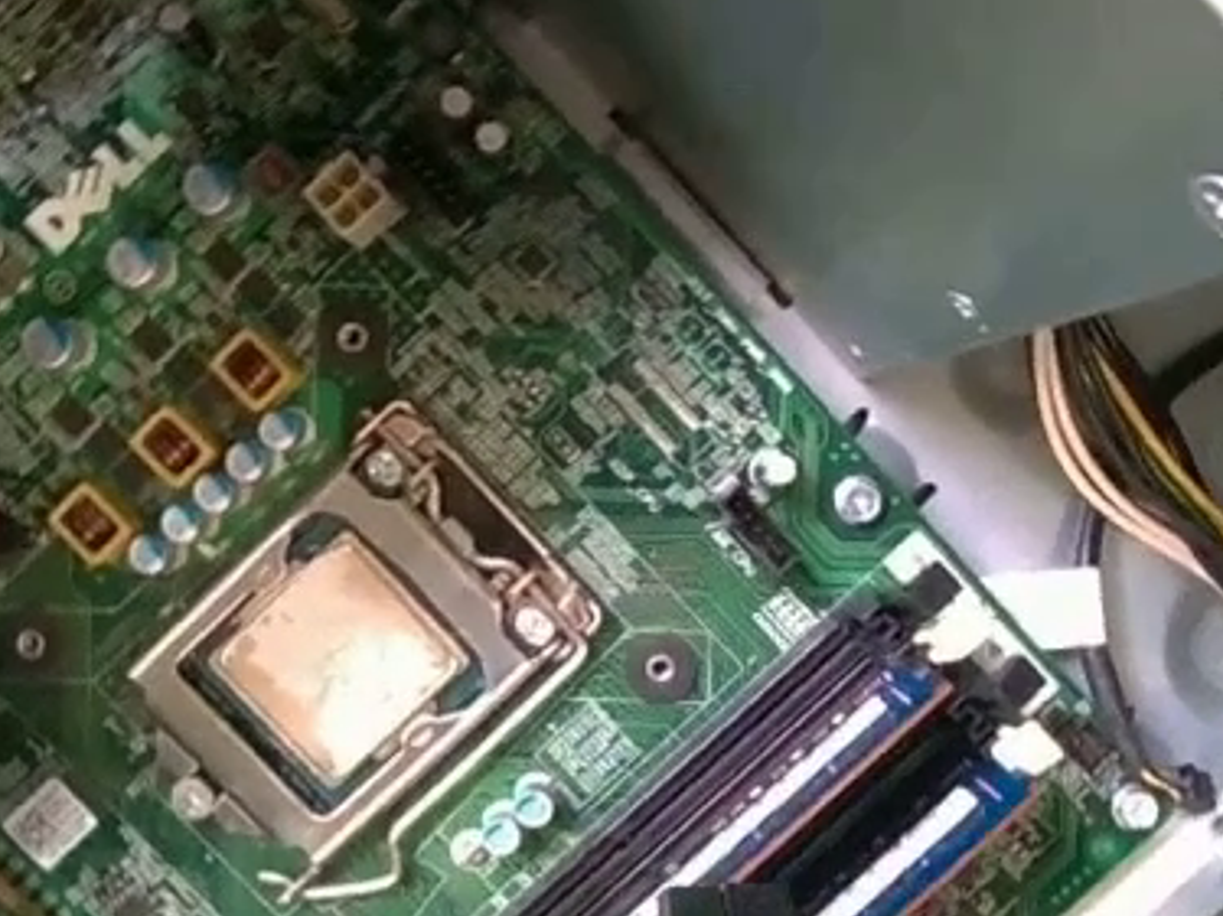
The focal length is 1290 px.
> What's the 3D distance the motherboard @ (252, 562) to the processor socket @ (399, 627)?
27 millimetres
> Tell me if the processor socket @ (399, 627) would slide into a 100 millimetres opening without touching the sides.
yes
